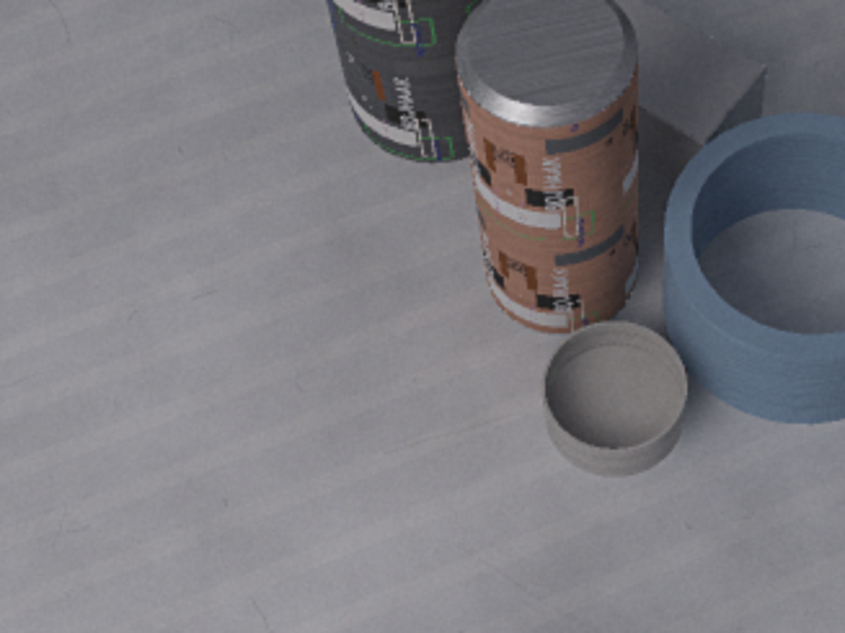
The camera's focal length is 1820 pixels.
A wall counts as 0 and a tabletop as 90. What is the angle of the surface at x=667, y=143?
0°
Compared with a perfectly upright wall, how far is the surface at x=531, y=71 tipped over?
90°
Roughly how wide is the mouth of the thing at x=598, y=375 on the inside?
1.8 in
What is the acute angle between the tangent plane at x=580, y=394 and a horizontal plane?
0°
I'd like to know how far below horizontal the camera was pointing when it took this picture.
61°
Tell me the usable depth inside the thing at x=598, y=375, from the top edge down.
0.6 in
